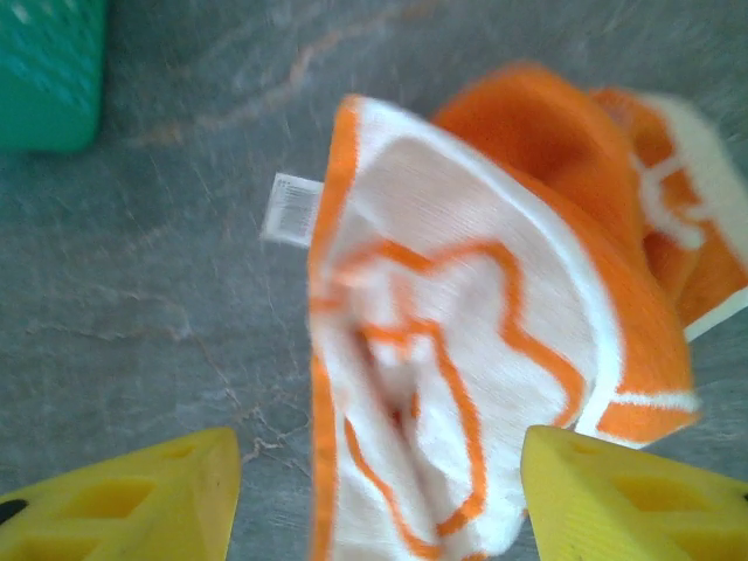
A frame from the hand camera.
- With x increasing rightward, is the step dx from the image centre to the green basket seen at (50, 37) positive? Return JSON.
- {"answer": "no"}
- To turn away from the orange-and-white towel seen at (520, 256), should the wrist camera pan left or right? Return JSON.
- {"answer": "left"}
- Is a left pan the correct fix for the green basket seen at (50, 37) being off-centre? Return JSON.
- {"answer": "yes"}
